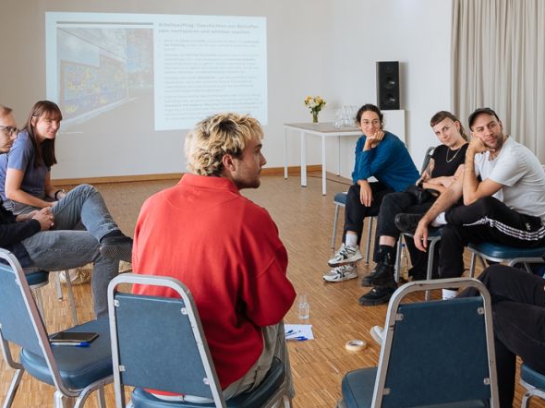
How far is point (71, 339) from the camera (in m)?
2.396
